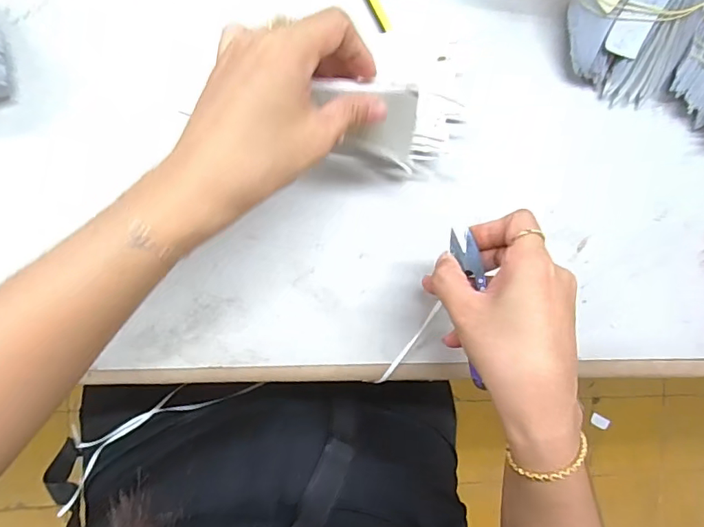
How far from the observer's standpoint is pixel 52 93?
35.3 cm

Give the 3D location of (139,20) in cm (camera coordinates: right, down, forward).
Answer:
(-14.6, -16.7, 36.3)

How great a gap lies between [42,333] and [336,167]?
213mm

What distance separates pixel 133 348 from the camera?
13.91 inches

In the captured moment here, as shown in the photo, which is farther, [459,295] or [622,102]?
[622,102]

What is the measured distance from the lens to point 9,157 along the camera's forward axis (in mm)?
347

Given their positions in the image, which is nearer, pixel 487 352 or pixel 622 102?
pixel 487 352

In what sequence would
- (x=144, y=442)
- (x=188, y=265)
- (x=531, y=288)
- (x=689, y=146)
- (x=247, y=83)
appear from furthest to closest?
(x=144, y=442) → (x=689, y=146) → (x=188, y=265) → (x=531, y=288) → (x=247, y=83)

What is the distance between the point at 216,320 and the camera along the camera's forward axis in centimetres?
36.3

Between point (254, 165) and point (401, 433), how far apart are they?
1.004ft

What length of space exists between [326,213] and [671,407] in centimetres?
126.5

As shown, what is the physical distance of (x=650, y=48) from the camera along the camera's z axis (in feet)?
1.208

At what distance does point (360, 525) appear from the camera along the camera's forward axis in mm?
350

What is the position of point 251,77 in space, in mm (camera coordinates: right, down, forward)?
(-45, -85, 237)

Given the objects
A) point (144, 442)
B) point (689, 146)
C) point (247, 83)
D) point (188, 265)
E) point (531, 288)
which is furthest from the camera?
point (144, 442)

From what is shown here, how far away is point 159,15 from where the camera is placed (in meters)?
0.364

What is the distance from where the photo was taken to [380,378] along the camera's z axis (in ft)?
1.248

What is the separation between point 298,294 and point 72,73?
21.2 centimetres

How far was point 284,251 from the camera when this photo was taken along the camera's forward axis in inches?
14.61

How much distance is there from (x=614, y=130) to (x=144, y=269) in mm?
368

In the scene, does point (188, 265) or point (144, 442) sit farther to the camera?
point (144, 442)

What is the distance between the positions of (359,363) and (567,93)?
26.9 centimetres

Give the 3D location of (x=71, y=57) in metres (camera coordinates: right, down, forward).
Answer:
(-0.187, -0.137, 0.354)
